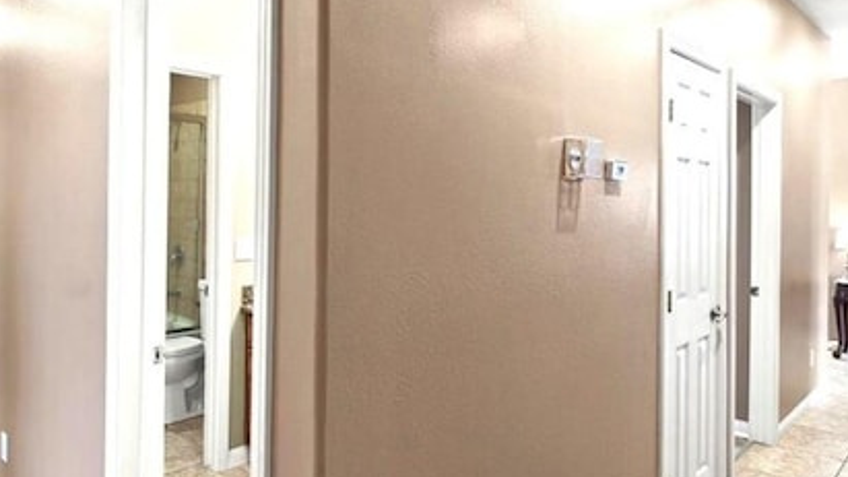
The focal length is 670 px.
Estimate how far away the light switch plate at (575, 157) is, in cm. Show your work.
Opposite edges: (575, 137), (573, 181)
Physical span ~ 13.3 cm
Span in the image = sqrt((575 - 573)**2 + (181 - 137)**2) = 44 px
Depth = focal length * physical span / span in the image = 670 * 13.3 / 44 = 202.5 cm
